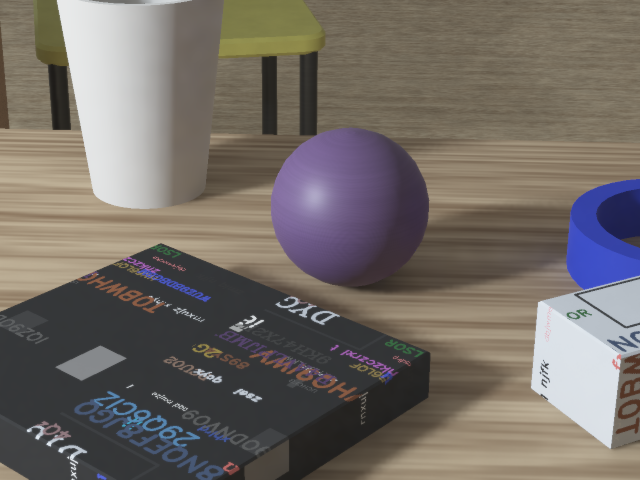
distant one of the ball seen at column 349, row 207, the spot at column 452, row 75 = the spot at column 452, row 75
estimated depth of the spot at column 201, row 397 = 48.3 cm
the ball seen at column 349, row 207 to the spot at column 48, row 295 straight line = 12.3 cm
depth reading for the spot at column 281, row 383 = 49.2 cm
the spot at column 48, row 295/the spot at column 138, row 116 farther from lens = the spot at column 138, row 116
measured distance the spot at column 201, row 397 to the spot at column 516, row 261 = 20.0 cm
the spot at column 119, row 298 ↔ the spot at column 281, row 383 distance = 9.0 cm
